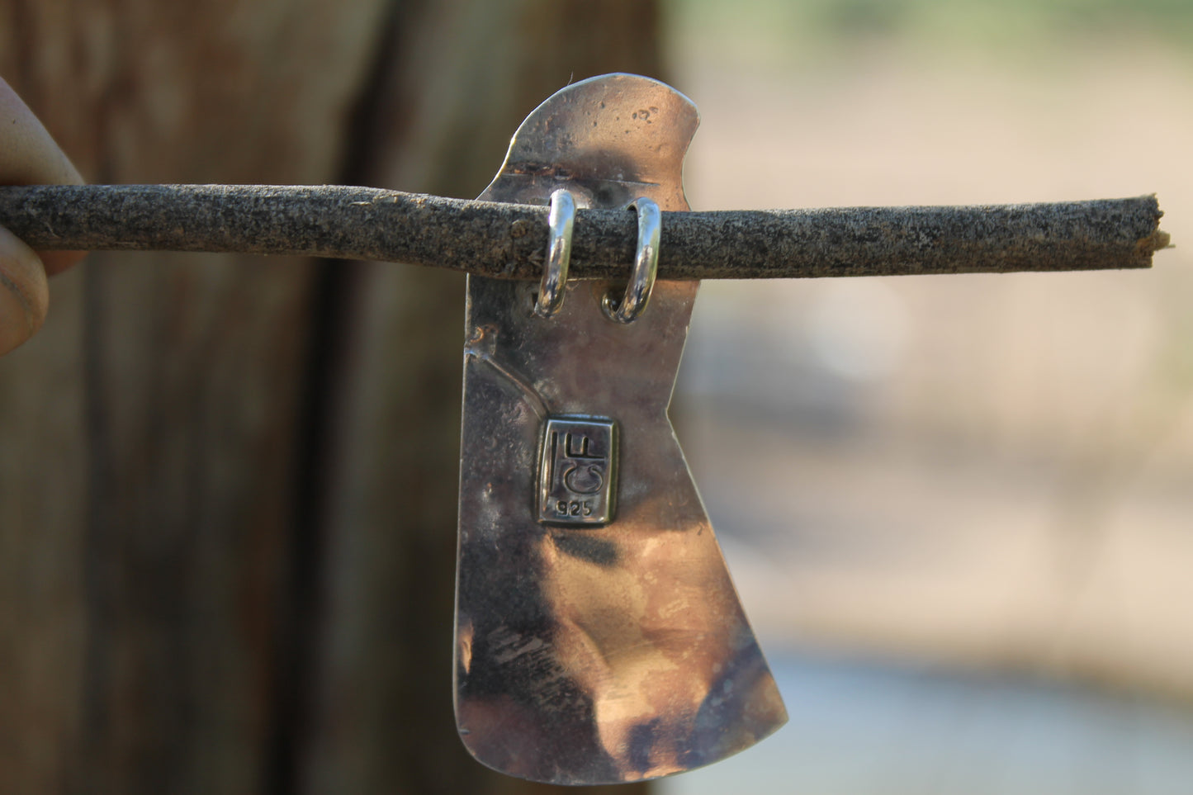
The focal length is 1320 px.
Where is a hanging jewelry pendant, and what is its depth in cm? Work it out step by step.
Pixel: (593, 485)
Edge pixels: (579, 83), (603, 781)
Size in pixels = √((603 − 579)² + (781 − 83)²) = 698 px
Actual size ≈ 6.4 cm
Depth = focal length × actual size / size in pixels = 1320 × 6.4 / 698 = 12.1 cm
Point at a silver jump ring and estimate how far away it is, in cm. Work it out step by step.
Pixel: (640, 267)
Edge pixels: (624, 323), (654, 202)
Size in pixels = √((654 − 624)² + (323 − 202)²) = 125 px
Actual size ≈ 1.0 cm
Depth = focal length × actual size / size in pixels = 1320 × 1.0 / 125 = 10.6 cm
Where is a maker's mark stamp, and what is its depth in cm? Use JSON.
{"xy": [578, 471], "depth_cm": 12.0}
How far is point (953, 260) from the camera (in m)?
0.11
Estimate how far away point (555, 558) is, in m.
0.12
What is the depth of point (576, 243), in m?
0.11
